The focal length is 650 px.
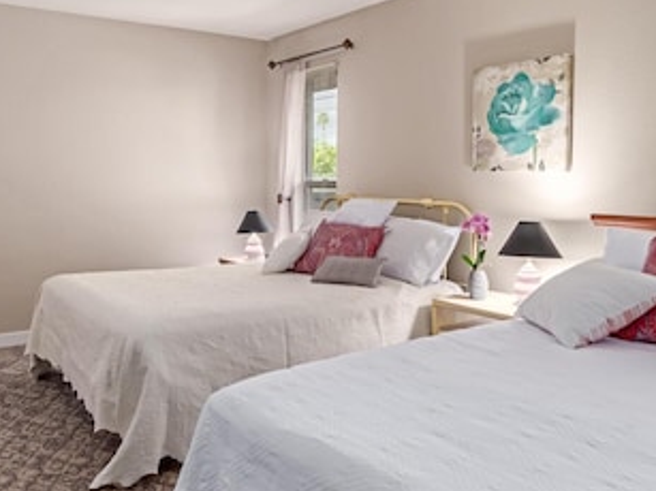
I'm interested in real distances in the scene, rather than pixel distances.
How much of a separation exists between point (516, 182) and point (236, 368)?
6.29 ft

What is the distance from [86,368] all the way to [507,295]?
2265 mm

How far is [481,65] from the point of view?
3857 mm

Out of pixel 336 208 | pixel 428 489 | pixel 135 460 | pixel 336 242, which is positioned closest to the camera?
pixel 428 489

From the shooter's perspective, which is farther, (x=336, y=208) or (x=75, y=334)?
(x=336, y=208)

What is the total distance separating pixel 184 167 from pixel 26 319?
5.60 feet

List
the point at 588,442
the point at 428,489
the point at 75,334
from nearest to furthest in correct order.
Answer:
the point at 428,489 < the point at 588,442 < the point at 75,334

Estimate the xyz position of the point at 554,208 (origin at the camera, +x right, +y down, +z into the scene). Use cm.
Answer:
(121, -22, 358)

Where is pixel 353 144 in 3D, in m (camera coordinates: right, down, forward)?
(0.18, -0.78, 4.85)

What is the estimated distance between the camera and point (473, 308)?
11.1 feet

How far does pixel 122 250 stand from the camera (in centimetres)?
513

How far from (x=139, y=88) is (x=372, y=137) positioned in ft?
6.40

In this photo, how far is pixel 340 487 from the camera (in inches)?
54.4

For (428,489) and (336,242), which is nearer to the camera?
(428,489)

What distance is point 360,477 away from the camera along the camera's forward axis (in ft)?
4.49

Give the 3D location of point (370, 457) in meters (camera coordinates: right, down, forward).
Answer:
(0.08, 0.43, 1.42)

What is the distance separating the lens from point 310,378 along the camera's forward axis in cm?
191

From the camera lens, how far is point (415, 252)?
149 inches

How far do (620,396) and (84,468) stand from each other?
2.13 meters

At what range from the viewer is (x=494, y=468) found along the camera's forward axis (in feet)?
4.53

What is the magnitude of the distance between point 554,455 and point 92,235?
425 centimetres

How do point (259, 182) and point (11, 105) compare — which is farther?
point (259, 182)

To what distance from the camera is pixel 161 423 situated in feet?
8.94
